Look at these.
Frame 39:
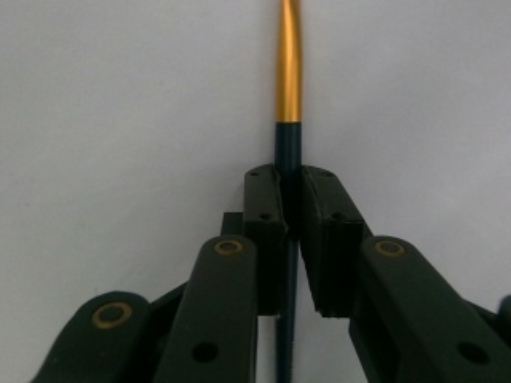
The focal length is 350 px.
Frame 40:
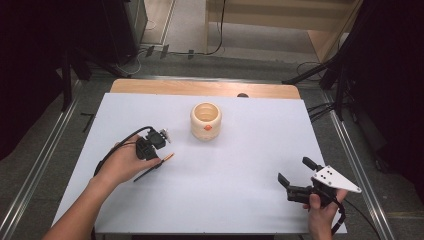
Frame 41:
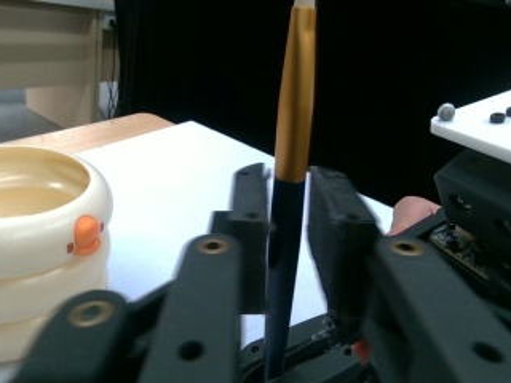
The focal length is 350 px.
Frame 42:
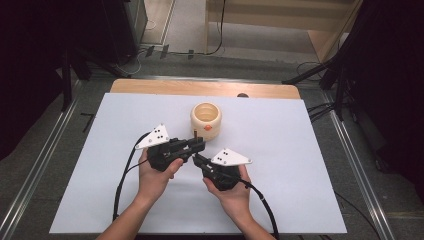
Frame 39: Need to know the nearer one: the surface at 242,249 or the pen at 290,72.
The surface at 242,249
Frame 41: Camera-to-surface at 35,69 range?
149.9 cm
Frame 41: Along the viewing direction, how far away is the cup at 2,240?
15.8 cm
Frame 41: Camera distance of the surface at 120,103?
148.8 cm
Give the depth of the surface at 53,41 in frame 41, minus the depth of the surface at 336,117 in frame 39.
139.9 cm
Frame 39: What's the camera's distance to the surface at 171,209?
11.1 cm
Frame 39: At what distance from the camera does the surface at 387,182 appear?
11.4 cm
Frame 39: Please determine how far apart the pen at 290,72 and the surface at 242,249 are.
5.6 cm
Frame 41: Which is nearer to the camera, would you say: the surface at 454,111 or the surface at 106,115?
The surface at 454,111
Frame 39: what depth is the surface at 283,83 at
10.1 cm
